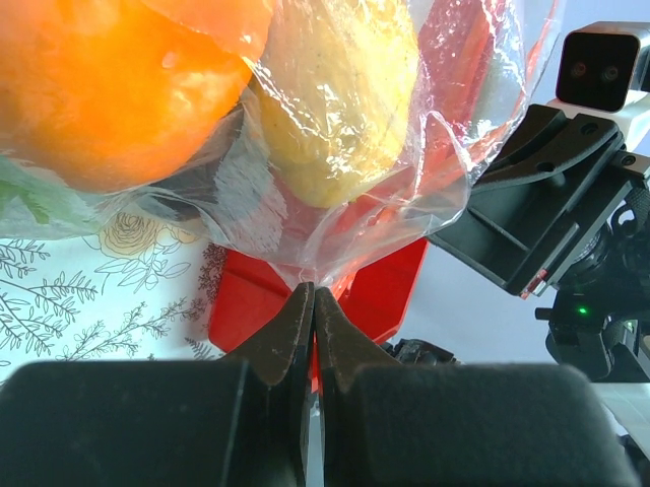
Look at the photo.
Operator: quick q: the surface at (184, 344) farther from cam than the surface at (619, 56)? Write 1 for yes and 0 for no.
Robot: 1
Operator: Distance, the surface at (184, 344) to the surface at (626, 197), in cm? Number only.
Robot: 28.2
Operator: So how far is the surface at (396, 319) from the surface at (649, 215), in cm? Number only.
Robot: 29.7
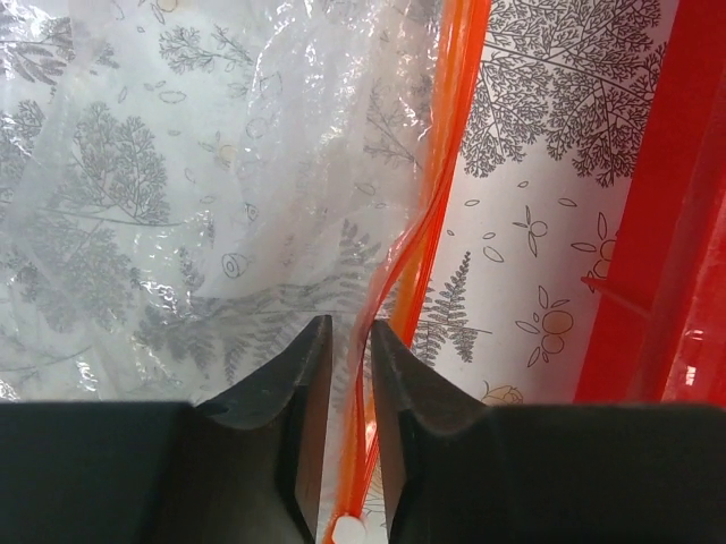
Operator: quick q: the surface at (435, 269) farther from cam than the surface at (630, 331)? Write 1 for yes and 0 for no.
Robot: 1
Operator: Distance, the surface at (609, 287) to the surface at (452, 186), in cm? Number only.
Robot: 7.1
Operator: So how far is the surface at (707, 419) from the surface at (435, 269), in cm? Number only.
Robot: 15.7
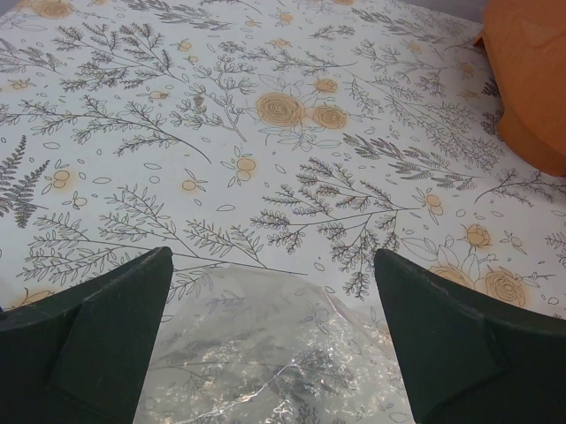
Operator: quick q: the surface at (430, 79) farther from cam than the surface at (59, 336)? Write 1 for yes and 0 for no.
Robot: 1
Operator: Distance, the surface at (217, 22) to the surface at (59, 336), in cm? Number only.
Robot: 33.0
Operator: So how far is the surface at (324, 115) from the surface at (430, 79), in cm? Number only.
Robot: 13.1
